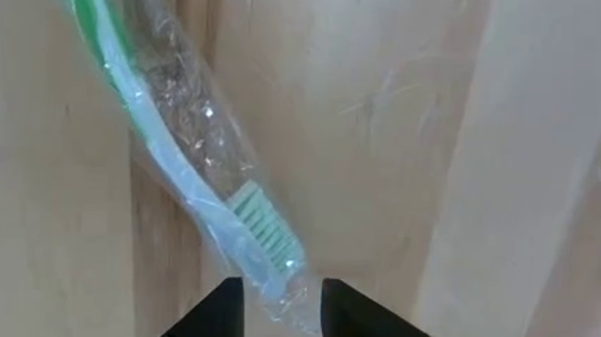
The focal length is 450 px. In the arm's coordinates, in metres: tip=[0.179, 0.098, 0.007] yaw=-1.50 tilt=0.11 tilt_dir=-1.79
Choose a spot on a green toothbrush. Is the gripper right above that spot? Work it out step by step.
Green toothbrush: at (167, 100)
Spot straight below the gripper: (271, 261)
Gap right in the image ≈ -0.027 m
Gap up in the image ≈ 0.043 m
Image right, in the arm's axes = (cos(yaw), sin(yaw)) = (cos(-1.50), sin(-1.50)) = (0.071, -0.997)
Image up, in the arm's axes = (-sin(yaw), cos(yaw)) = (0.997, 0.071)
Move = gap right × image right + gap up × image up = -0.027 × (0.071, -0.997) + 0.043 × (0.997, 0.071) = (0.041, 0.030) m
Target = tip + move = (0.179, 0.098) + (0.041, 0.030) = (0.220, 0.128) m
Length of the move = √(0.041² + 0.030²) = 0.051 m
Lined up (within 0.02 m)? 0.051 ≥ 0.02, so no
